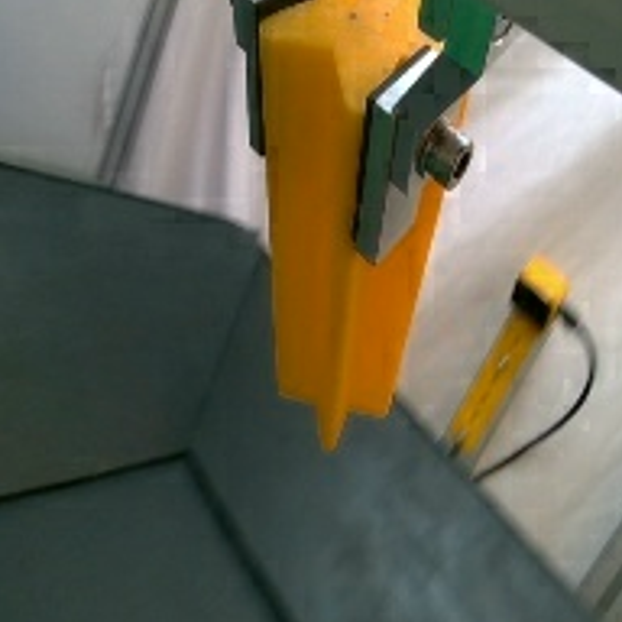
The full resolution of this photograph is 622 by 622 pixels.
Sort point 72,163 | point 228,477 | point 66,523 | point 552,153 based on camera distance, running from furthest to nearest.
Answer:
point 72,163
point 552,153
point 228,477
point 66,523

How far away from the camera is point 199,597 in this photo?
1.489ft

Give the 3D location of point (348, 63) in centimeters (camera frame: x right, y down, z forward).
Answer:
(0.9, -4.4, 11.9)

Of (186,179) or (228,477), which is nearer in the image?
(228,477)

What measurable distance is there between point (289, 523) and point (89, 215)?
304 millimetres

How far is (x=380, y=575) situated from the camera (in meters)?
0.491

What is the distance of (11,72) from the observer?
0.856 metres

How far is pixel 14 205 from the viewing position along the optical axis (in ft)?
1.399

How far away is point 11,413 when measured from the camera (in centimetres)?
41.3

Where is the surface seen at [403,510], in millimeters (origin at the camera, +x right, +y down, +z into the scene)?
(92, 149, 517)

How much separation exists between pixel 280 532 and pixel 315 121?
1.441 ft

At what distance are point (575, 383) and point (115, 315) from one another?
0.494 metres

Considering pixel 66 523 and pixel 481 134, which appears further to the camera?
pixel 481 134

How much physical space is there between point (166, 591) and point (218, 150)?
0.597 m

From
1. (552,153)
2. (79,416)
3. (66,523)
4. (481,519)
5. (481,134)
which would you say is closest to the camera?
(66,523)

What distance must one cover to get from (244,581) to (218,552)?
33 millimetres

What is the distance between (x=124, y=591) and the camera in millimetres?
417

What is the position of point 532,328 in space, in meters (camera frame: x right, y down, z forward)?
(0.237, 0.014, 0.549)

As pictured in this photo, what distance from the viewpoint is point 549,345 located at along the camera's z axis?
1.921 feet

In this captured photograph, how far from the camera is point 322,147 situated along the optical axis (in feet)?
0.430

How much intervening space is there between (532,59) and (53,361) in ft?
1.904

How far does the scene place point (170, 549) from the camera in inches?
18.55

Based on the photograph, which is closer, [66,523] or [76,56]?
[66,523]
